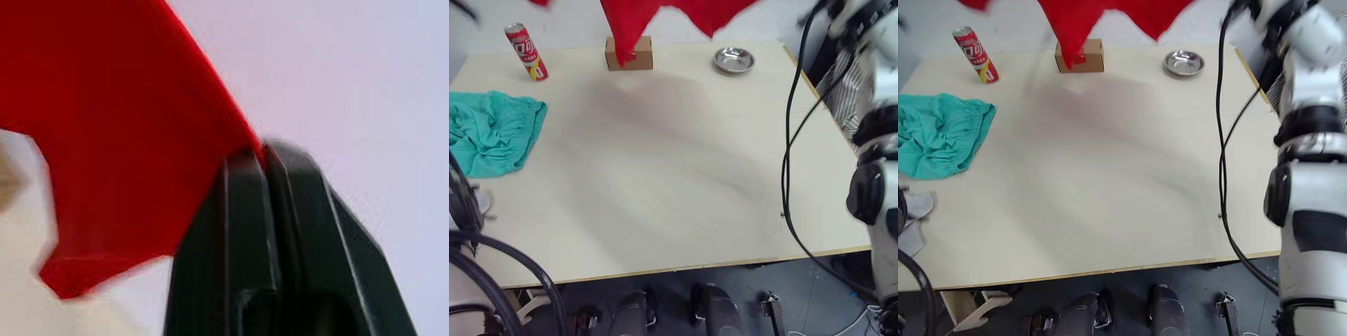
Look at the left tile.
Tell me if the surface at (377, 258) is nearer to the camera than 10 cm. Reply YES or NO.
YES
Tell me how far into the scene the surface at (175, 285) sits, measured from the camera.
6.3 cm.
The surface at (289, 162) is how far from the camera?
Roughly 7.6 cm from the viewpoint.
